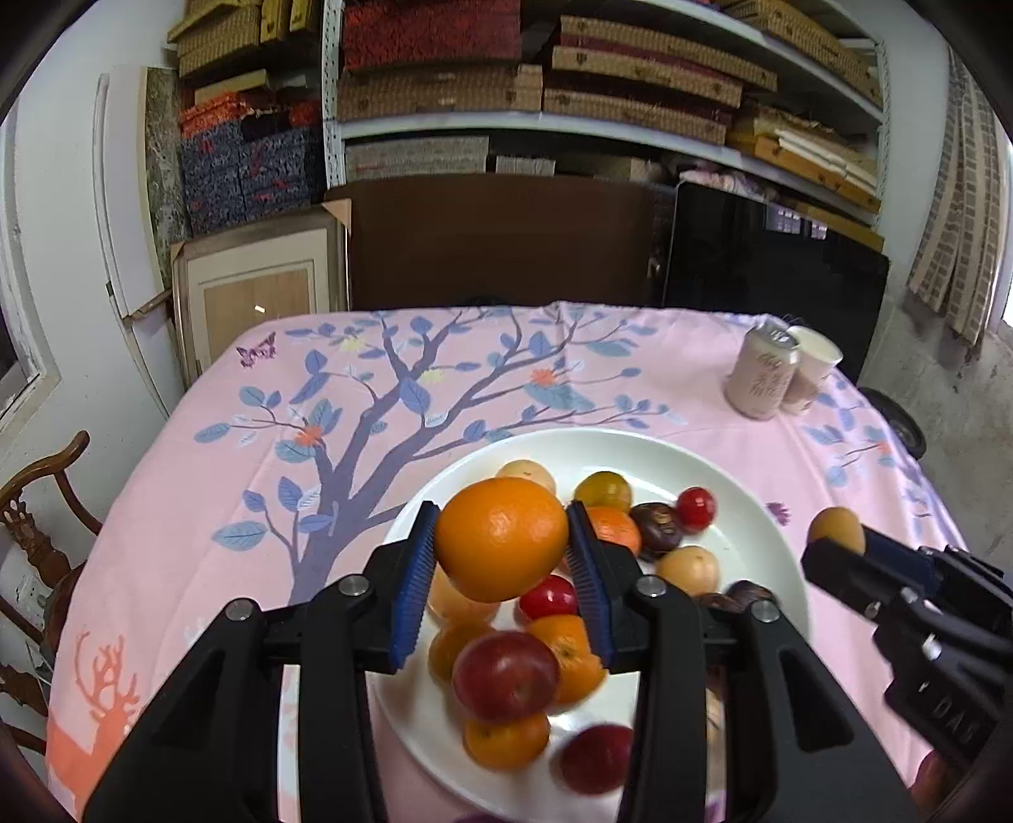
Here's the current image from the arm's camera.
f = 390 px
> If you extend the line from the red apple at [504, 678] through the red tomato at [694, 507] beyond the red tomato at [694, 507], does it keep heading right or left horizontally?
right
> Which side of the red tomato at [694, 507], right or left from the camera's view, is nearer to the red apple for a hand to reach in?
left
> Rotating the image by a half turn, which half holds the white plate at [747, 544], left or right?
left
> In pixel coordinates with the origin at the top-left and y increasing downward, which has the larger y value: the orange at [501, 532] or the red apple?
the red apple
